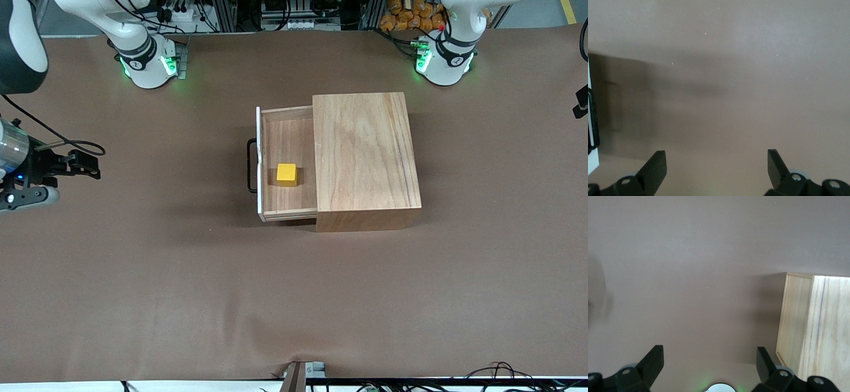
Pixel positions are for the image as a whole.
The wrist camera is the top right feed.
1. how much distance between gripper fingers and the handle at x=593, y=125
Roughly is fine.
41 cm.
